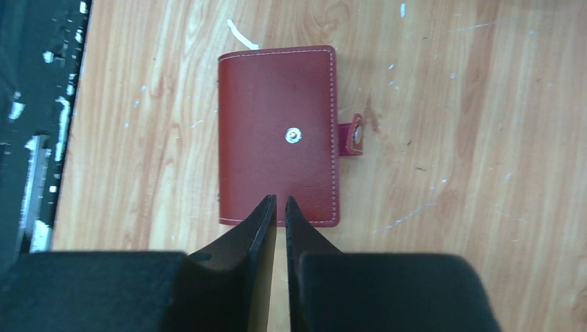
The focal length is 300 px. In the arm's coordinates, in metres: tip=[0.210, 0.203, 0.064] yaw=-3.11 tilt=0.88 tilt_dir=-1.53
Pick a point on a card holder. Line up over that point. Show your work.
Card holder: at (280, 131)
Where the gripper would land: (282, 194)
Gap right in the image: about -0.001 m
Gap up in the image: about 0.040 m
Image right, in the arm's axes = (cos(yaw), sin(yaw)) = (cos(-3.11), sin(-3.11)) = (-1.000, -0.032)
Image up, in the arm's axes = (-sin(yaw), cos(yaw)) = (0.032, -1.000)
Move = gap right * image right + gap up * image up = -0.001 * (-1.000, -0.032) + 0.040 * (0.032, -1.000) = (0.002, -0.040) m
Target = tip + move = (0.210, 0.203) + (0.002, -0.040) = (0.212, 0.163) m
Distance to move = sqrt(0.002^2 + (-0.040)^2) = 0.040 m
Lined up before moving (within 0.02 m)? 0.040 >= 0.02, so no
